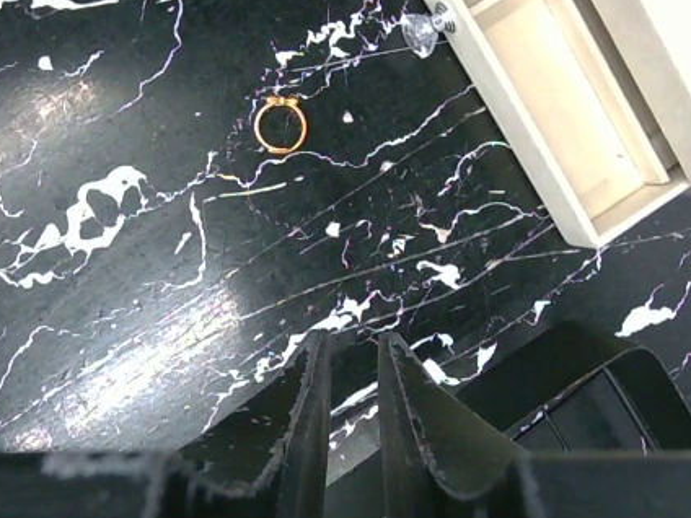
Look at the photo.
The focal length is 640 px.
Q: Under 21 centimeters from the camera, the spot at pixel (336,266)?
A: No
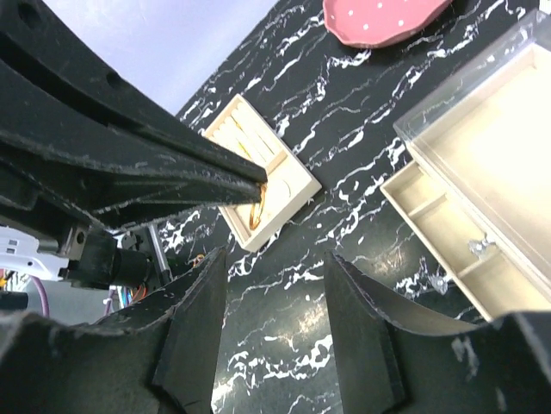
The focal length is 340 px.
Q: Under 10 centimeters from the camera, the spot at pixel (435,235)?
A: No
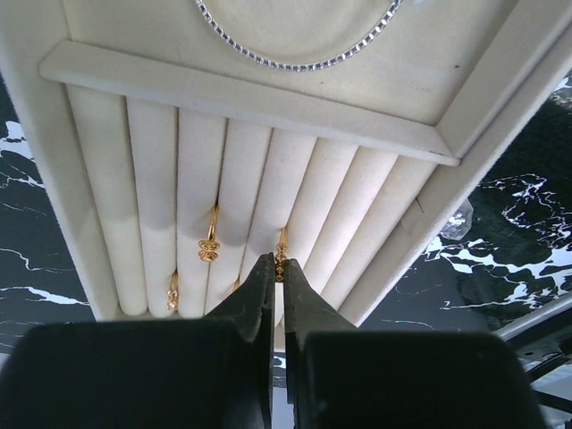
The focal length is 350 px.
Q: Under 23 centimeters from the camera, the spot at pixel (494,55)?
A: Yes
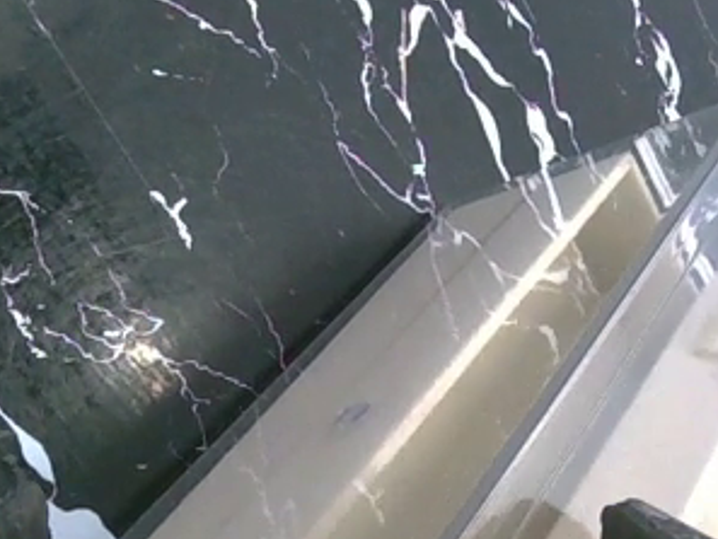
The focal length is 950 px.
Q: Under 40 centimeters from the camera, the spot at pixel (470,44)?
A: Yes
